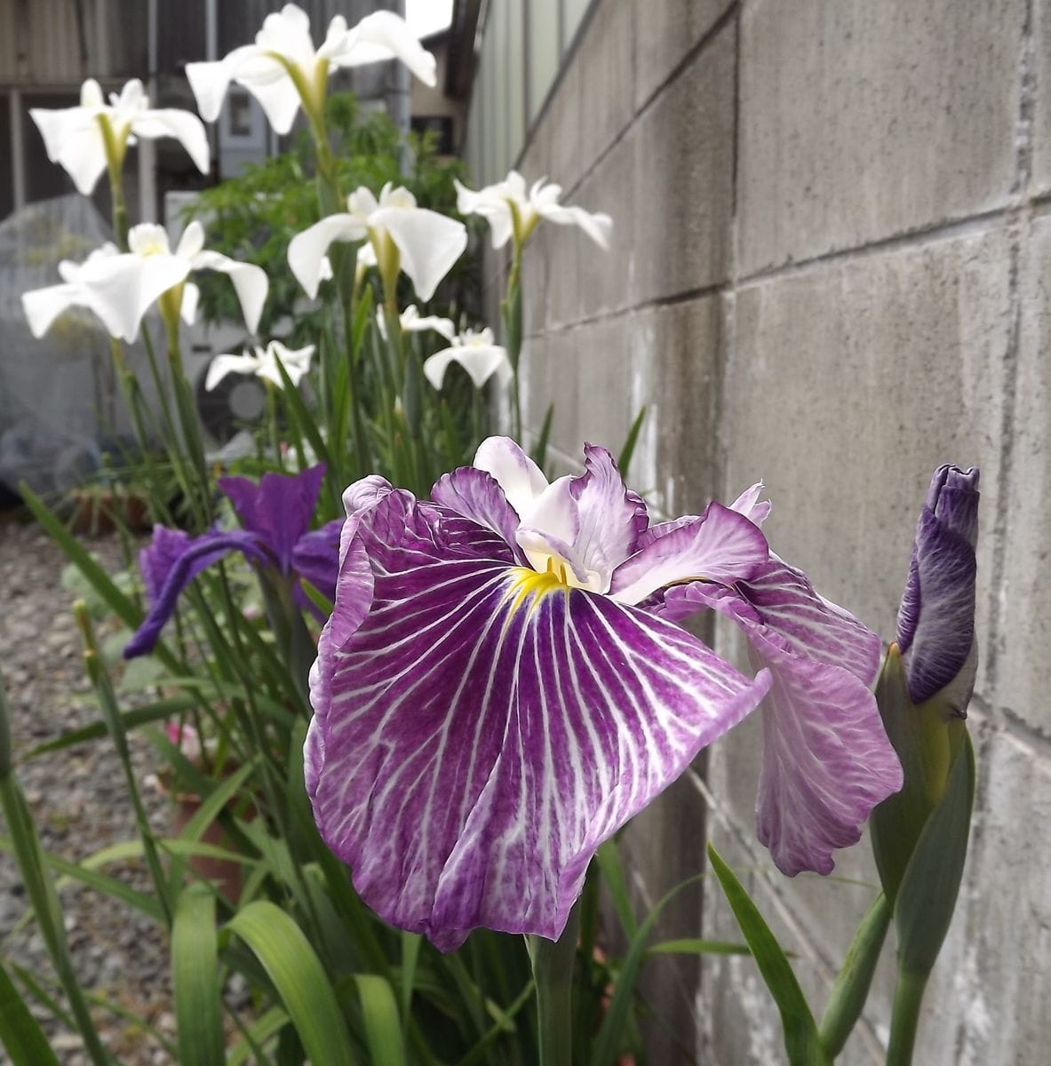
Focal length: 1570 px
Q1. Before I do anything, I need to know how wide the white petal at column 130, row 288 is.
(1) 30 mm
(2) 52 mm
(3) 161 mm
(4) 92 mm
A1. 2

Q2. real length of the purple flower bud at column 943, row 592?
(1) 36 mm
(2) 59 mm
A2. 2

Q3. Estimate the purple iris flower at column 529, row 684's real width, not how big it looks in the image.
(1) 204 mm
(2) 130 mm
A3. 2

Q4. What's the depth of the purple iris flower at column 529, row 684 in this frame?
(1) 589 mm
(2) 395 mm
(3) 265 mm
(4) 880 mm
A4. 2

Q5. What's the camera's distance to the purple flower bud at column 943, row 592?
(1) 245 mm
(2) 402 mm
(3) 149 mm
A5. 2

